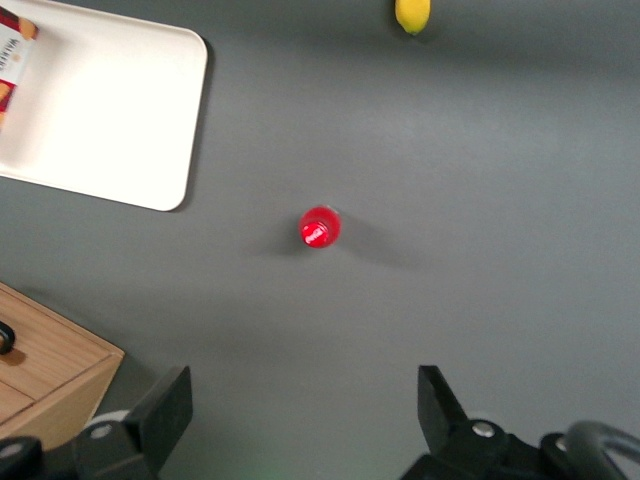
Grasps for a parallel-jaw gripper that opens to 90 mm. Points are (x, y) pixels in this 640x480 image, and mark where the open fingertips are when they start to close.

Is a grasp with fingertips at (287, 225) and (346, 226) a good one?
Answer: Yes

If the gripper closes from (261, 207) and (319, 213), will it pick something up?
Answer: No

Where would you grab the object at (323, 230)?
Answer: [[295, 216], [341, 239]]

